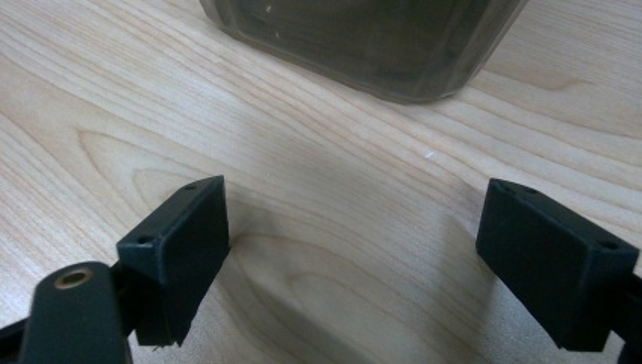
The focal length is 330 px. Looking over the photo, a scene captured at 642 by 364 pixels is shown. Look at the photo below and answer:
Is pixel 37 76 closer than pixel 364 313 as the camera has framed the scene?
No

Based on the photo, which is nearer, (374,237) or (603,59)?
(374,237)

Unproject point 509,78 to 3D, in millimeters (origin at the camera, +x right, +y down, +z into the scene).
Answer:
(78, -43, 134)

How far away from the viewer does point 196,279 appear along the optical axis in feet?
0.235

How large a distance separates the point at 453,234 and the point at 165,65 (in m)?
0.130

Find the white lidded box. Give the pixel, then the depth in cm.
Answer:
(364, 46), 11.4 cm

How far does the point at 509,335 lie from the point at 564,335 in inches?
1.15

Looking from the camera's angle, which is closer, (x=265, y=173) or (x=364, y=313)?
(x=364, y=313)

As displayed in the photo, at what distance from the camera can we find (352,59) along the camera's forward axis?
12.2cm

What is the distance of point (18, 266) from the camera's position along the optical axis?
9.9 cm

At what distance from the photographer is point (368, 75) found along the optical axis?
124 millimetres

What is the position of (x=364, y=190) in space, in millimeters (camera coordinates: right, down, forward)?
(15, 3, 110)

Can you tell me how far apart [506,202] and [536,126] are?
0.206 feet

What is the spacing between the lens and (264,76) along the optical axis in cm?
13.5

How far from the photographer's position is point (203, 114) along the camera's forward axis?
12.6 centimetres

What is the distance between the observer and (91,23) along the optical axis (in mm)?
152

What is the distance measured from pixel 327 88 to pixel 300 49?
19 millimetres

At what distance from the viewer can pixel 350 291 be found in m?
0.095
